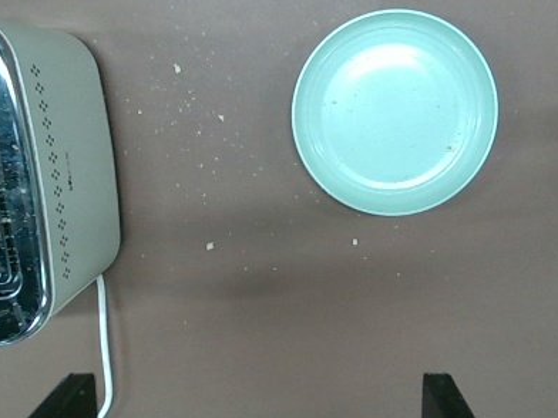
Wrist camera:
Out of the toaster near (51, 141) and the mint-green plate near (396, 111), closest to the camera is the toaster.
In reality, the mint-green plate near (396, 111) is 20.0 centimetres wide.
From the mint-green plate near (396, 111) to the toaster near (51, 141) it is 31.6 centimetres.
